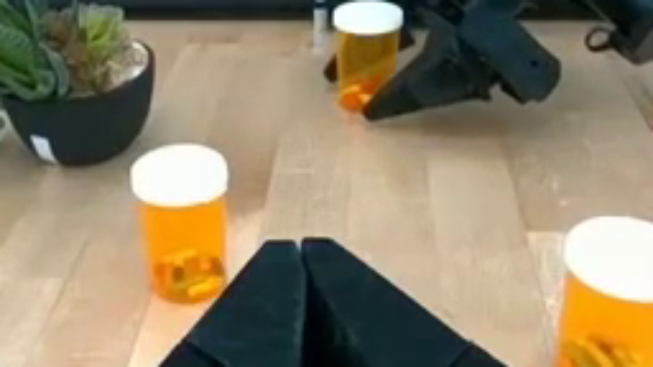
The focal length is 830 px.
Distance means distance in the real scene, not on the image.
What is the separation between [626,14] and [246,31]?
0.305m

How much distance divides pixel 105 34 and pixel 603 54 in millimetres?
376

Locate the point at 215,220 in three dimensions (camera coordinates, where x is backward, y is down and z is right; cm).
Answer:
(-38.4, 1.7, -5.3)

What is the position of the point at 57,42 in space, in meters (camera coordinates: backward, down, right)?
(-0.451, -0.081, -0.154)

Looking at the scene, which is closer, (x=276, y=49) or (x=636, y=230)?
(x=636, y=230)

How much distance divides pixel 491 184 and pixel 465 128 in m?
0.068

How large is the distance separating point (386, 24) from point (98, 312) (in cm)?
25.7

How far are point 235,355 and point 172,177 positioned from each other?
12.27 inches

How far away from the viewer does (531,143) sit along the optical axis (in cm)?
53.7

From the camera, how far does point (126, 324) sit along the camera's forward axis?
1.264ft

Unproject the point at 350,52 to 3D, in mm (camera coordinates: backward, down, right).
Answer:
(-536, -85, 14)

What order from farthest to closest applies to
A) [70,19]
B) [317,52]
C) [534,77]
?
1. [317,52]
2. [534,77]
3. [70,19]

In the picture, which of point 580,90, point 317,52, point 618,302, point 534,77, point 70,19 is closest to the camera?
point 618,302

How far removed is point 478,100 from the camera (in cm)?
55.1

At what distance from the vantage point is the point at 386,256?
1.430 feet

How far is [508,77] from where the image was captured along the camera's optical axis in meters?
0.519

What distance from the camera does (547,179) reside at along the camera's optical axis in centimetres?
50.2

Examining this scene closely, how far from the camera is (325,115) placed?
0.569 m

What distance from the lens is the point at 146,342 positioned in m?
0.376

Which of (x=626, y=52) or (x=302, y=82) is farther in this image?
(x=302, y=82)

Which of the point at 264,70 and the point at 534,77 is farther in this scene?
the point at 264,70

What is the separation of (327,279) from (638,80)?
572mm

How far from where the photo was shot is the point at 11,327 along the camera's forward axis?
380 mm
